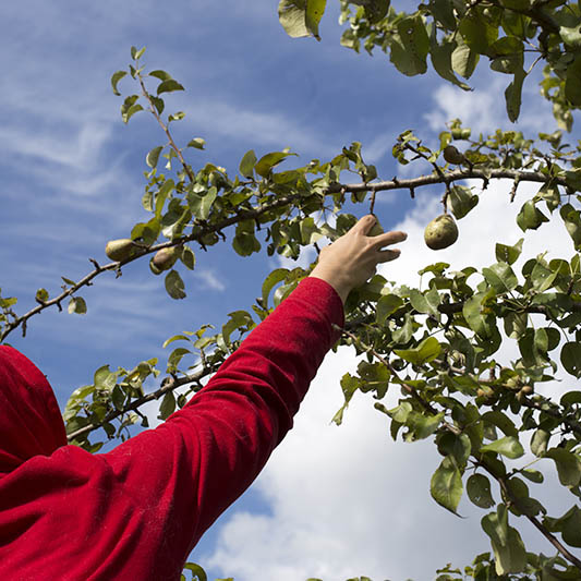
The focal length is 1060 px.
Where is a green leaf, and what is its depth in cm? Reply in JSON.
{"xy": [505, 542], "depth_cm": 132.4}
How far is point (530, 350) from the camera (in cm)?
159.0
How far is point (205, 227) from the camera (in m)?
1.88
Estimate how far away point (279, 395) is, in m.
1.44
